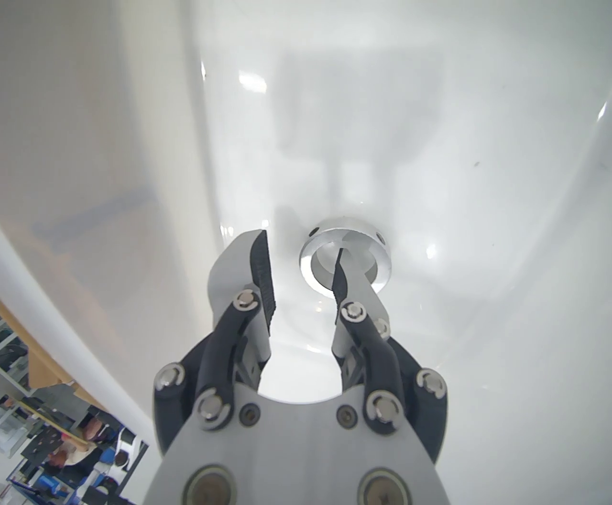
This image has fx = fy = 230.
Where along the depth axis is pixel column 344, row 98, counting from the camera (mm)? Its depth is about 97 millimetres.
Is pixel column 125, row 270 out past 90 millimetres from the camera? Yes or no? Yes
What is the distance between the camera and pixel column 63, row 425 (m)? That's 2.576 metres.
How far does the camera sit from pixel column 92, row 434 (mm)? About 2804 millimetres.
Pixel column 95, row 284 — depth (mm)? Pixel column 95, row 284 sits about 121 millimetres away.
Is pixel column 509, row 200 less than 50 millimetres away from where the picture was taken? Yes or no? No
